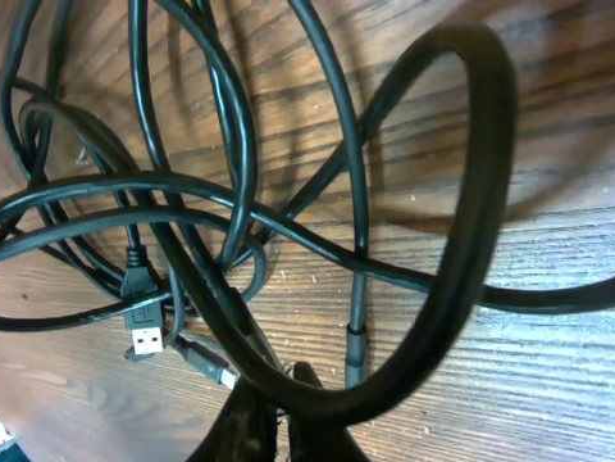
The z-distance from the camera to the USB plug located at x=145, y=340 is 18.4 centimetres.
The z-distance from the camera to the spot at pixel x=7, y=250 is 9.9 centimetres.
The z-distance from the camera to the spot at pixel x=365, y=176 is 11.1 centimetres.
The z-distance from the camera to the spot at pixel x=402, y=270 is 12.0 centimetres.
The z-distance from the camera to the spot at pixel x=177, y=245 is 10.5 centimetres.
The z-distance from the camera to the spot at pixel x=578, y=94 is 8.5 centimetres.
